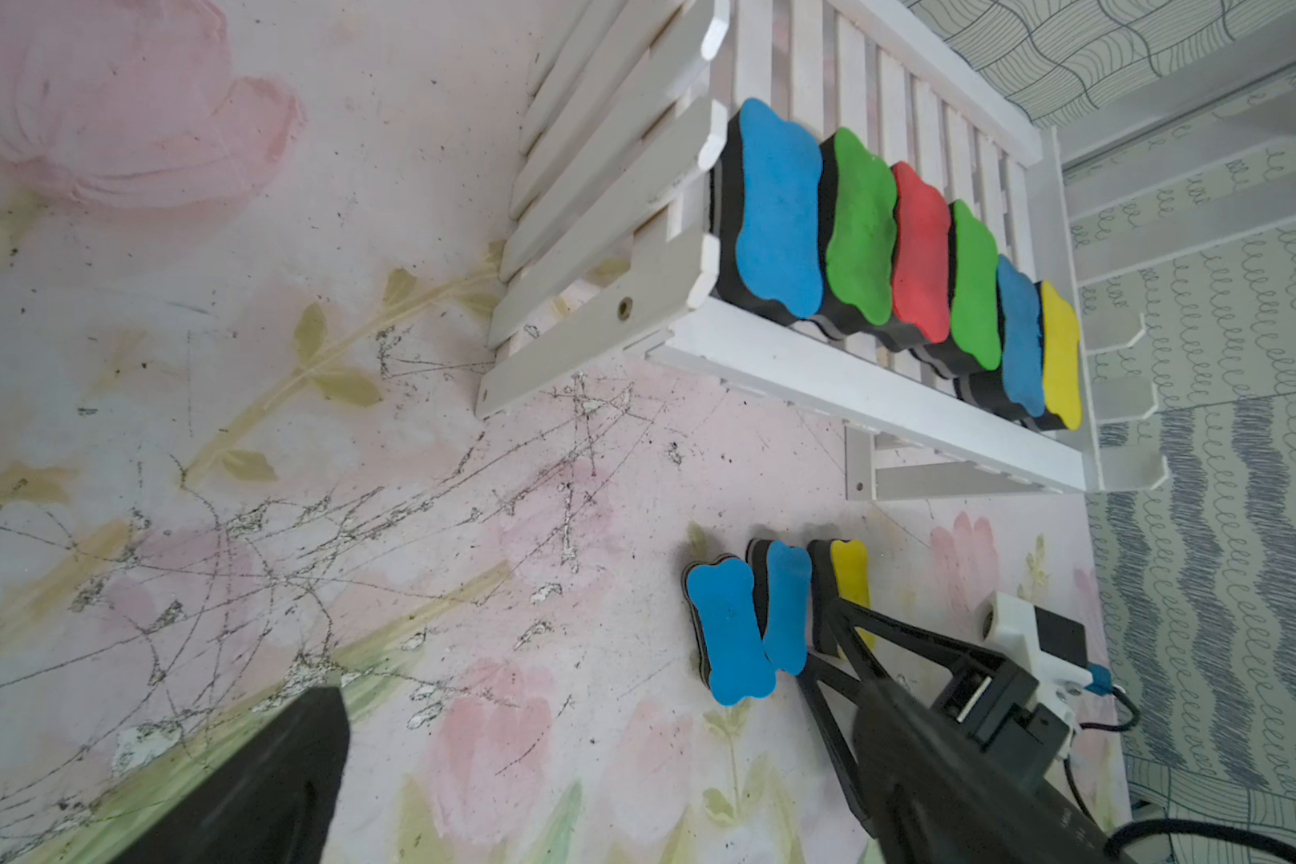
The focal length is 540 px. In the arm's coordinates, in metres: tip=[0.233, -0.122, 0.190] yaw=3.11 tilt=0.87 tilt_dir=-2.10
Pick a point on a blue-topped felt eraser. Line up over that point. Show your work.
Blue-topped felt eraser: pixel (736, 668)
Going straight down, the gripper lands at: (410, 628)
Error right in the image: about 0.176 m
Error up in the image: about -0.026 m
Image right, in the arm's axes = (cos(yaw), sin(yaw)) = (cos(3.11), sin(3.11)) = (-1.000, 0.032)
Image up, in the arm's axes = (-sin(yaw), cos(yaw)) = (-0.032, -1.000)
Move = error right * image right + error up * image up = 0.176 * (-1.000, 0.032) + (-0.026) * (-0.032, -1.000) = (-0.175, 0.032) m
Target = tip + move = (0.233, -0.122) + (-0.175, 0.032) = (0.058, -0.090) m
Length of the move = sqrt((-0.175)^2 + 0.032^2) = 0.178 m
Lined up to begin with (within 0.02 m)? 0.178 >= 0.02, so no
